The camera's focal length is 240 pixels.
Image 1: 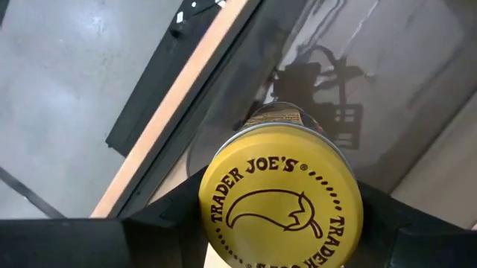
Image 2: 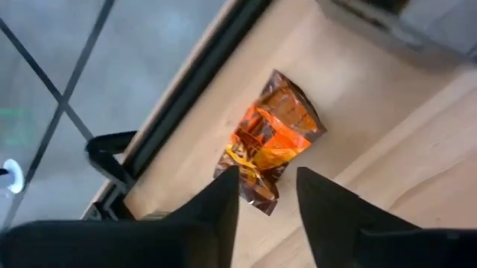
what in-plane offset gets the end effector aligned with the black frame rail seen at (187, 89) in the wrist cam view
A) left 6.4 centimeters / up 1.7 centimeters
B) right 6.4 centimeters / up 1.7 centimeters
A
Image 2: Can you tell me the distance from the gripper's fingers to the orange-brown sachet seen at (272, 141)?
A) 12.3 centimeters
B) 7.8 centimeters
B
